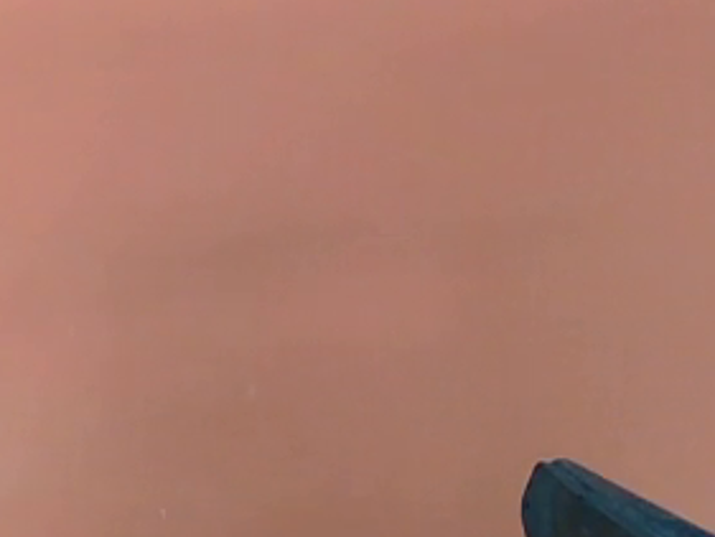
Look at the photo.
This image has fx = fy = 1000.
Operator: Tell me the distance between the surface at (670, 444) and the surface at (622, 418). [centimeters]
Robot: Roughly 1.1 cm
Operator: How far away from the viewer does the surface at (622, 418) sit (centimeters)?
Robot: Roughly 21.4 cm
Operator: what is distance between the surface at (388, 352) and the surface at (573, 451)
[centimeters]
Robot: Roughly 4.3 cm
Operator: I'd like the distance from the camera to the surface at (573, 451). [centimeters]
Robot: Roughly 21.1 cm
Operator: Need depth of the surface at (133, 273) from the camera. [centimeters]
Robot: Roughly 21.7 cm
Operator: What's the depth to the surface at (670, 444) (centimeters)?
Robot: Roughly 21.3 cm
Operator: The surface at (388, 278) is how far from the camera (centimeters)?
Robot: Roughly 22.1 cm
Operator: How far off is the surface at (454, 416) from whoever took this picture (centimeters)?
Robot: Roughly 21.2 cm
